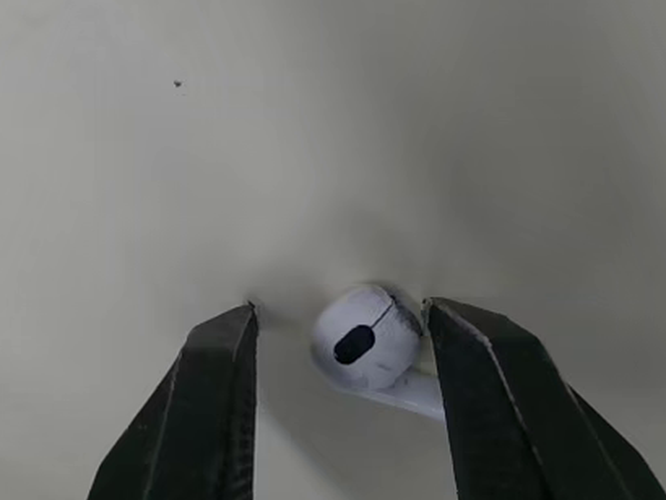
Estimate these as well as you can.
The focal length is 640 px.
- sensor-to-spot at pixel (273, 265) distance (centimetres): 9.7
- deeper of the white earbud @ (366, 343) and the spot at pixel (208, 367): white earbud @ (366, 343)
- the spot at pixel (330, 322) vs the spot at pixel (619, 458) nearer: spot at pixel (619, 458)
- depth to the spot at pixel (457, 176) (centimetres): 9.3
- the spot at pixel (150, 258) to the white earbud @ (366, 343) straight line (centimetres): 3.5
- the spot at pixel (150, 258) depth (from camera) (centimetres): 9.6
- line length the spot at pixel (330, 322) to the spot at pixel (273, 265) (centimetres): 1.2
